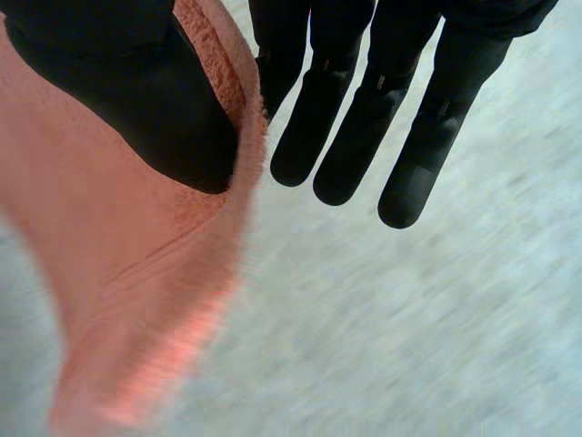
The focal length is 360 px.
How far does point 250,411 lie from the point of view of this shot in millimeters? Roughly is fine. Leave out the unit.
446

From where this photo was taken, how far away is point 339,233 in millimeters? Roughly is fine. Leave out the unit.
501

How far away from the viewer does point 51,289 sit in millimeters? Roughly is fine. Leave out the unit.
421

Tell me how far into the scene point 451,192 sits, measured from the camera. Report lengths in millimeters. Roughly is fine. Leave out the unit.
541

